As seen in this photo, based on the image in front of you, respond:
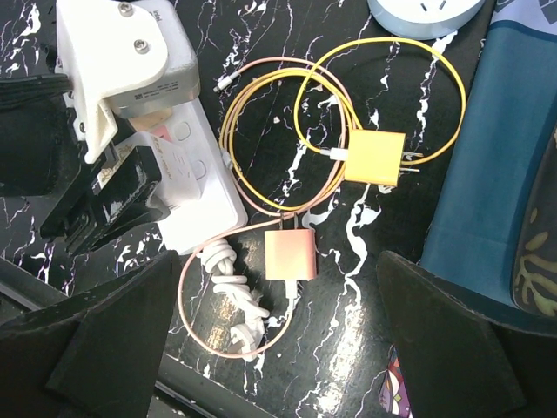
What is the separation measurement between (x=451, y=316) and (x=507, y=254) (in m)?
0.218

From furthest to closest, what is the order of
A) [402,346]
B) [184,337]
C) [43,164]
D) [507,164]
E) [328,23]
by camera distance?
[184,337]
[328,23]
[507,164]
[43,164]
[402,346]

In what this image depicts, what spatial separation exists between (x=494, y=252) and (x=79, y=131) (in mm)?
288

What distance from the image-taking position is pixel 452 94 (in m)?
0.281

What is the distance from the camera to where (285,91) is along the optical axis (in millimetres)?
324

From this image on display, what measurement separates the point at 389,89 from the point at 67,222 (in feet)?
0.881

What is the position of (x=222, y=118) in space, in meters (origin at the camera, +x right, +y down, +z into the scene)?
(-0.060, -0.094, 0.341)

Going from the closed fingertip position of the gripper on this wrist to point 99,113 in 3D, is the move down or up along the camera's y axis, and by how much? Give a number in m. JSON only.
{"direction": "up", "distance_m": 0.062}

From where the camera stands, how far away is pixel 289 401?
0.304m

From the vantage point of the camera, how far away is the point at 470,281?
0.859 ft

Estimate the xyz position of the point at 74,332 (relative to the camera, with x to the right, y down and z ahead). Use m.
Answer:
(-0.045, 0.026, 0.073)

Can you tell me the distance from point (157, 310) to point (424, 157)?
0.804 ft

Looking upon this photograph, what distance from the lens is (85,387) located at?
0.077 m

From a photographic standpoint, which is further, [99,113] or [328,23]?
[328,23]

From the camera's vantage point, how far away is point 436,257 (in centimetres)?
26.6

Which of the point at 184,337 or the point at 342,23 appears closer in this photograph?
the point at 342,23

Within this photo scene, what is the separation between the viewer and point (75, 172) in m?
0.172

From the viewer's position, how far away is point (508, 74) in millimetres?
261

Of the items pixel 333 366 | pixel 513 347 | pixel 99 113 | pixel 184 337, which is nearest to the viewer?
pixel 513 347

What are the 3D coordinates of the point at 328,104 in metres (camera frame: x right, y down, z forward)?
(0.043, -0.098, 0.311)

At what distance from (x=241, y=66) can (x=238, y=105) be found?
1.61 inches

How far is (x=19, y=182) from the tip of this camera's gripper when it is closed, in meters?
0.137

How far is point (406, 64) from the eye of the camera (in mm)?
294

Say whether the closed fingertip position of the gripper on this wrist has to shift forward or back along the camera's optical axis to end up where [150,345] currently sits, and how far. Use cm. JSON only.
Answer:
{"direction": "back", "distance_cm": 3.4}

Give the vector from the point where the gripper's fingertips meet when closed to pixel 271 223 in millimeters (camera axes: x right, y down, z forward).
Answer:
(-8, -10, 167)

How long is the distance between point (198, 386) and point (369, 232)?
0.225m

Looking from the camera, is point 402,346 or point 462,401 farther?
point 402,346
